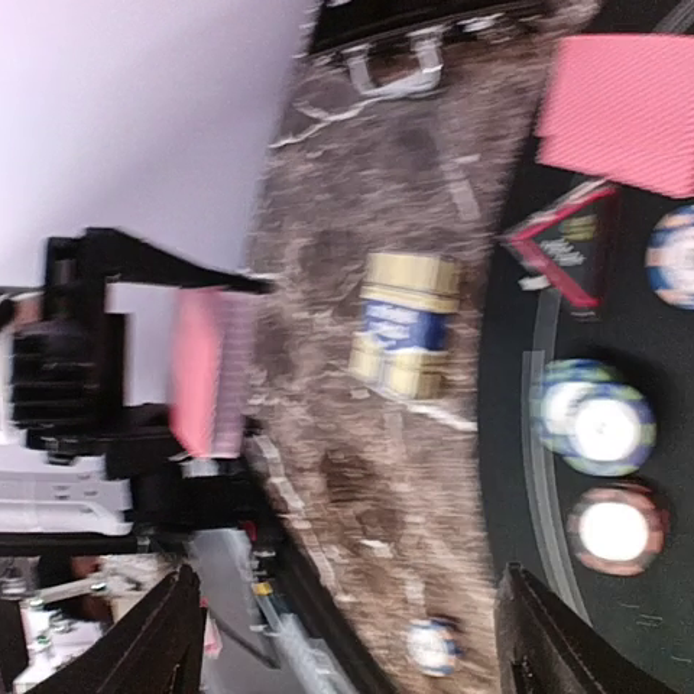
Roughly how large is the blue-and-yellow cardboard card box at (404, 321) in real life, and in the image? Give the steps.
Real size ≈ 8.9 cm
Opposite edges: (390, 393), (418, 255)
Apparent size = √((418 - 390)² + (393 - 255)²) = 141 px
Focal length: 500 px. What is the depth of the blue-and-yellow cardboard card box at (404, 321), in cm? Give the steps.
Distance = focal length · real size / apparent size = 500 · 8.9 / 141 = 31.6 cm
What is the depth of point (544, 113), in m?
0.239
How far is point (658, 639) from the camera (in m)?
0.164
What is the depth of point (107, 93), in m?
0.490
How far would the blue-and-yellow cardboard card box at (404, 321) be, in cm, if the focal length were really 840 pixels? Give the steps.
Distance = focal length · real size / apparent size = 840 · 8.9 / 141 = 53.0 cm
